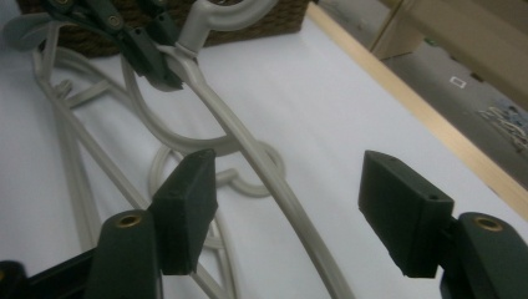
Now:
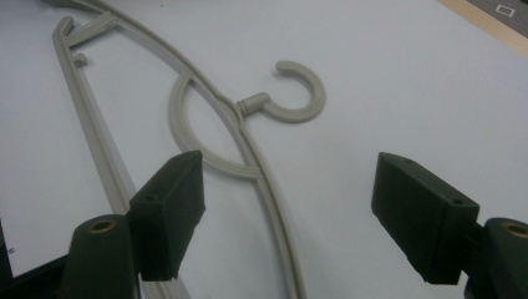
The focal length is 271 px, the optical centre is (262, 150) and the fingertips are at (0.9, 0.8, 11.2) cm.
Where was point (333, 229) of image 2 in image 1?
out of view
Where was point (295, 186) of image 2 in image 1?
[251, 256]
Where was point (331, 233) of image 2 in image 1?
out of view
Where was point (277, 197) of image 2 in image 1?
[233, 267]
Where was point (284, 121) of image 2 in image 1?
[248, 195]
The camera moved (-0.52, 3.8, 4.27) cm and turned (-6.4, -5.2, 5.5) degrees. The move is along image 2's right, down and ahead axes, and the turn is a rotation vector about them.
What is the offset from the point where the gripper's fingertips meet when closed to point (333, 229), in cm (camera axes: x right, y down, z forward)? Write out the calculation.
Match in image 1: out of view, so can't triangulate
Depth by eye ≈ 18.4 cm
Right of the camera = (x - centre x) · depth / focal length = (333 - 262) · 18.4 / 271 = 4.8 cm
Down from the camera = (y - centre y) · depth / focal length = (229 - 150) · 18.4 / 271 = 5.4 cm
Offset = (right, down, depth) - fingertips = (4.8, 5.4, 18.4) - (0.9, 0.8, 11.2) = (3.9, 4.6, 7.2) cm
Is that point where the fingertips would close? no
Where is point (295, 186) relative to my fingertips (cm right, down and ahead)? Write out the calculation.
Match in image 1: (251, 256)
Lens distortion: small
With the camera's turn undone = (251, 256) rotated by (6.4, 5.2, -5.5) degrees = (284, 222)
Disparity in y = 222 - 186 = 36 px
Pixels from centre = 222 - 150 = 72 px
Depth = (focal length · move down - pixels from centre · move ahead) / disparity = (271 · 3.8 - 72 · 4.27) / 36 = (1029.8 - 307.44) / 36 = 722.36 / 36 = 20.1 cm
Right of the camera = (x - centre x) · depth / focal length = (295 - 262) · 20.1 / 271 = 2.4 cm
Down from the camera = (y - centre y) · depth / focal length = (186 - 150) · 20.1 / 271 = 2.7 cm
Offset = (right, down, depth) - fingertips = (2.4, 2.7, 20.1) - (0.9, 0.8, 11.2) = (1.5, 1.9, 8.9) cm
Is that point where the fingertips would close? no
